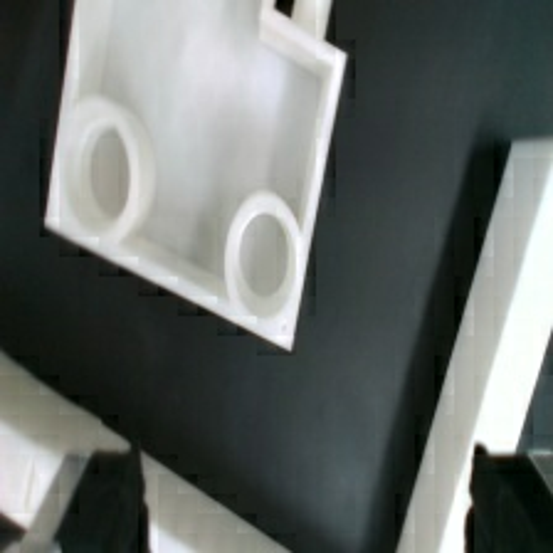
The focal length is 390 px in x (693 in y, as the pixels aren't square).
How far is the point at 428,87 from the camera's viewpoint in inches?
7.29

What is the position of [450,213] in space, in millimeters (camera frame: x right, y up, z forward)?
(83, 16, 191)

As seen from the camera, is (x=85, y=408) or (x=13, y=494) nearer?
(x=13, y=494)

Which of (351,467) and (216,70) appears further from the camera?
(351,467)

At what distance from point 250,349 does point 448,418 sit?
0.097 metres

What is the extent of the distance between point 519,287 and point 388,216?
5.7 centimetres

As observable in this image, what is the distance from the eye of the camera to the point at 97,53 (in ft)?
0.548

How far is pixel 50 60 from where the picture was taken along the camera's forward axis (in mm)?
174

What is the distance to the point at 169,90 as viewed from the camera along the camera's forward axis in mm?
177

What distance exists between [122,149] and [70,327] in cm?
5.4

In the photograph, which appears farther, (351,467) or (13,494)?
(351,467)

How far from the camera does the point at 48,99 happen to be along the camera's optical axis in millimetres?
176

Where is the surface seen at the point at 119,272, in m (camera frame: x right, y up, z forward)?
(-0.076, 0.000, 0.184)

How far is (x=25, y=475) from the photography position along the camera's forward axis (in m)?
0.158

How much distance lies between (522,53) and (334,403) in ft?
0.429

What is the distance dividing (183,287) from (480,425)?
130 millimetres

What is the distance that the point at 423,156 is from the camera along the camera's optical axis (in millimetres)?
188

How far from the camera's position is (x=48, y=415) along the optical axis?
173 millimetres

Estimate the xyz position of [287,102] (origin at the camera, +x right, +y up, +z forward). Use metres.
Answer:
(0.003, 0.044, 0.180)

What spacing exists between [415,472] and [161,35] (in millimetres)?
172

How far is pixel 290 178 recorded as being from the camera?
0.183m
